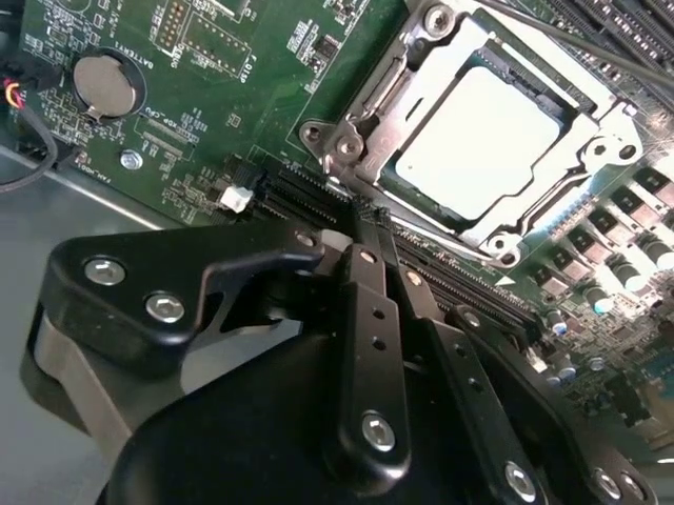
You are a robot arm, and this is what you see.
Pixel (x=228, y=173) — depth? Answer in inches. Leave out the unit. 6.2
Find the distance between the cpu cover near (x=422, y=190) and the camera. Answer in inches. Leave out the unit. 5.8
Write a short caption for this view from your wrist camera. A black robotic hand reaches over a computer's circuit board beside its processor socket.
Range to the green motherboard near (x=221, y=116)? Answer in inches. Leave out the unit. 5.7
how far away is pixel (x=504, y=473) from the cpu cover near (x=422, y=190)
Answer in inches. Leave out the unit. 4.0
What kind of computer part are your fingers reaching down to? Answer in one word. Motherboard
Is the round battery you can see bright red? No, it's silvery.
